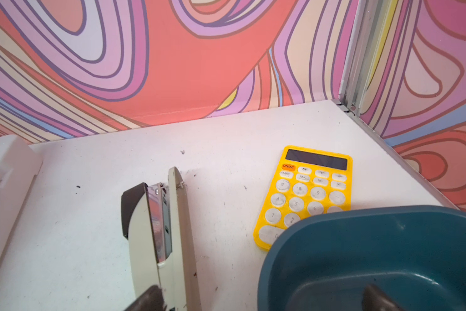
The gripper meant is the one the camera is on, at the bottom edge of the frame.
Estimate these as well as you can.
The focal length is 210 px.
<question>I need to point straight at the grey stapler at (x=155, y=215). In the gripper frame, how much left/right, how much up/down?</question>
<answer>Move the gripper 4.2 inches to the left and 1.4 inches down.</answer>
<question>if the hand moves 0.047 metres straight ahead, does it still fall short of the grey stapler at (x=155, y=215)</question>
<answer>yes</answer>
